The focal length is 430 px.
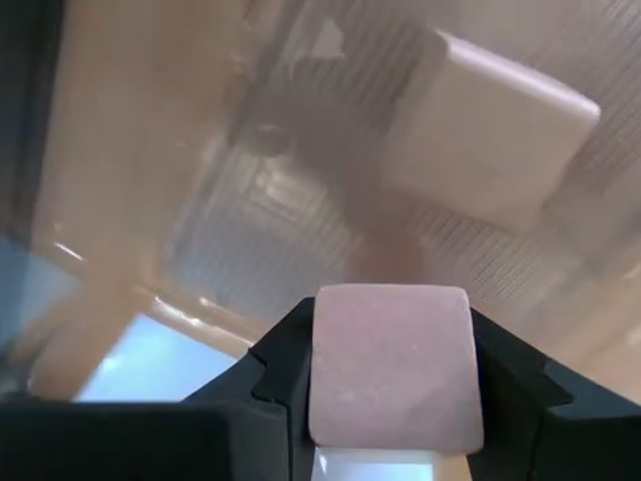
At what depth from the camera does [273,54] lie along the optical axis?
0.345ft

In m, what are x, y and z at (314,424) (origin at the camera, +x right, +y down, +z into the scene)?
(-0.001, 0.029, 0.069)

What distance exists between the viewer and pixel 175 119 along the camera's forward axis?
115mm

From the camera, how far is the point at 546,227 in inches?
4.58

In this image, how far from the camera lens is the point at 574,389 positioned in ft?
0.197

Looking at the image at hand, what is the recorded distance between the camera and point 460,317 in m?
0.078

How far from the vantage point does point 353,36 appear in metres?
0.101

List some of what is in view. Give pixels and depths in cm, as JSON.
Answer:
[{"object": "small plain tan wooden block", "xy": [394, 364], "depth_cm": 7.3}]

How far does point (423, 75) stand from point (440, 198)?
33 millimetres

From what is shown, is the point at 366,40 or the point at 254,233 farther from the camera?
the point at 254,233

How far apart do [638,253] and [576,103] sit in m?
0.051

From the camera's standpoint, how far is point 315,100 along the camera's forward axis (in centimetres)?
10.9

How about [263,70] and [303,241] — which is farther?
[303,241]

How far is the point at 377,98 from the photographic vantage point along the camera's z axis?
0.351ft

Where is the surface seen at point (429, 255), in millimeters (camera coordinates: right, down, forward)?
(32, 5, 127)

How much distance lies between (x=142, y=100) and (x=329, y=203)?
55mm

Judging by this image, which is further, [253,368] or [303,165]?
[303,165]
